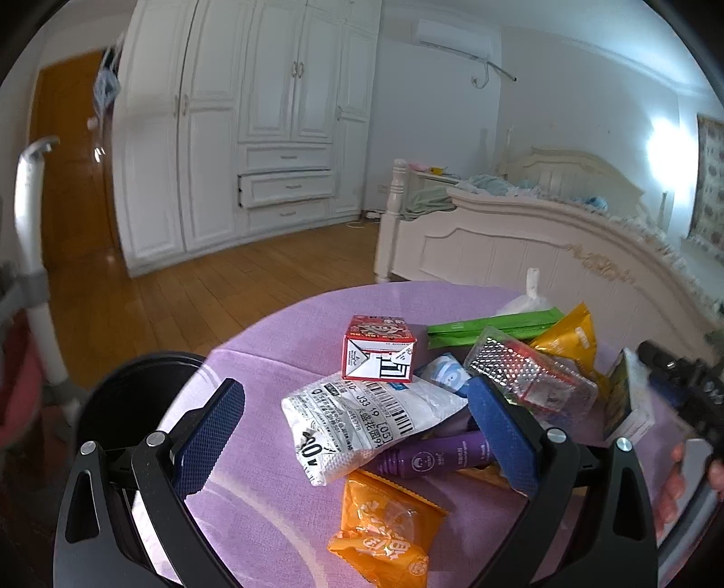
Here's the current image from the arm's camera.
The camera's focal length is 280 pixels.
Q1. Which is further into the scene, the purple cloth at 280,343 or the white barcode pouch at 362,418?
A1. purple cloth

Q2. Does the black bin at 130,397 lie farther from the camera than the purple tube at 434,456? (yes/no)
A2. yes

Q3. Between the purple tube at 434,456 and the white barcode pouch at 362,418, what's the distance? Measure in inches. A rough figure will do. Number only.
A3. 2

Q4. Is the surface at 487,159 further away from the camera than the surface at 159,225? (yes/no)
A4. yes

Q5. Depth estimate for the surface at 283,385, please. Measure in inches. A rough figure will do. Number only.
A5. 8

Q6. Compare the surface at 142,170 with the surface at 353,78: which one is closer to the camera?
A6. surface at 142,170

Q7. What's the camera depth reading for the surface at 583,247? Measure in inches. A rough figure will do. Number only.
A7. 30

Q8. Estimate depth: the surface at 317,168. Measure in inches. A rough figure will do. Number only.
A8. 85

